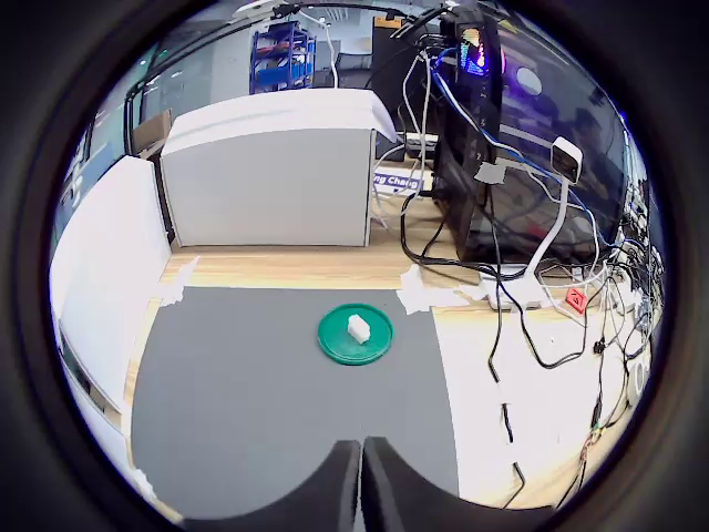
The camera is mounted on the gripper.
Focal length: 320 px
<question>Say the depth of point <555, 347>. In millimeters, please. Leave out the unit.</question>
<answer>330</answer>
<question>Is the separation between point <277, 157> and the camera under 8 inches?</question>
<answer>no</answer>
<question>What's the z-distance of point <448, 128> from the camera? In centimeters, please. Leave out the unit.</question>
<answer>45.1</answer>
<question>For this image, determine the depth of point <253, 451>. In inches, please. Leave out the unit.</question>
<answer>9.4</answer>
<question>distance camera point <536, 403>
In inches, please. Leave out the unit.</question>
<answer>10.6</answer>
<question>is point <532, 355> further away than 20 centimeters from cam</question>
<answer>yes</answer>
